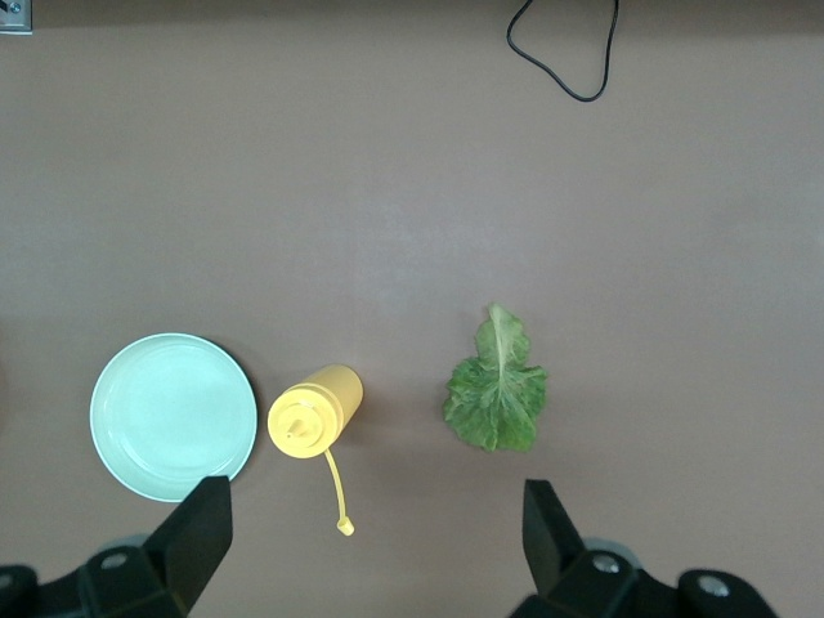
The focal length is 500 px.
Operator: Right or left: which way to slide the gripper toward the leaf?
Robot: right
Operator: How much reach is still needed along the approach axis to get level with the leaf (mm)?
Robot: 403
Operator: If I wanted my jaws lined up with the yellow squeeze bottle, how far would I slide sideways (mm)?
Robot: left 76
